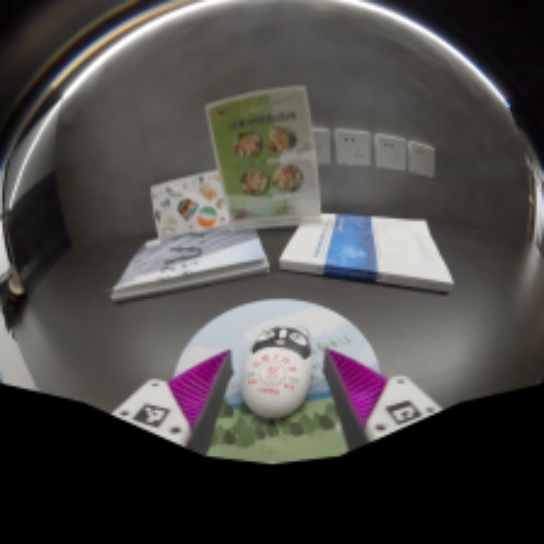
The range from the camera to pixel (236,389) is 0.18 meters.
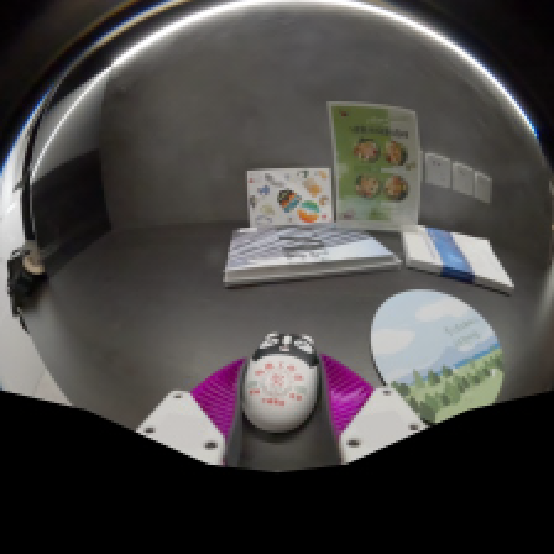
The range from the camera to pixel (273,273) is 0.34 meters.
